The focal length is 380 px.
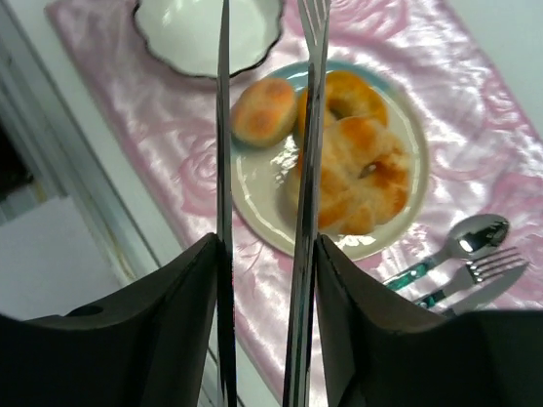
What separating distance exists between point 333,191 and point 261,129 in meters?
0.084

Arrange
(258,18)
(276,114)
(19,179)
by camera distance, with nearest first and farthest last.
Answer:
(276,114), (19,179), (258,18)

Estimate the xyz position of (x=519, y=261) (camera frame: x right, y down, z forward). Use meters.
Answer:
(0.260, 0.060, 0.389)

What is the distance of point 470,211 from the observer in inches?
15.38

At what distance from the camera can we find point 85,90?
1.246ft

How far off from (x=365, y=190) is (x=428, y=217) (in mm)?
104

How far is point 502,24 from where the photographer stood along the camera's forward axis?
43.3cm

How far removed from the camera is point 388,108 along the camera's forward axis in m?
0.396

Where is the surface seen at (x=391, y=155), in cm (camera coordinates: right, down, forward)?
(10.4, -4.2, 32.8)

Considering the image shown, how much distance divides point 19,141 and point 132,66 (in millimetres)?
128

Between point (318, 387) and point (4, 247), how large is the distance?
0.315m

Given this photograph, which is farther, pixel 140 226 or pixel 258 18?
pixel 258 18

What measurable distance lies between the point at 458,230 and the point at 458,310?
8.0 centimetres

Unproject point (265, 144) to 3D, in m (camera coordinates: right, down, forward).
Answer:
(-0.005, -0.053, 0.348)

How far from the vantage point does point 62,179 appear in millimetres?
367

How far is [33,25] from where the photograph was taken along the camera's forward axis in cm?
38.5

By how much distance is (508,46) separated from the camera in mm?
429

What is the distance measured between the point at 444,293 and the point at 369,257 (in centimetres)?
8.3

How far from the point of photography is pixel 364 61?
40.5 centimetres

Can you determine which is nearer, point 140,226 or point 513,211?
point 140,226

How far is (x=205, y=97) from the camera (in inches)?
15.17

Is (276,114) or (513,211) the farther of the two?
(513,211)

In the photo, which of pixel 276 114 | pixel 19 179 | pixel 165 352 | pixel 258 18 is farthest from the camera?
pixel 258 18
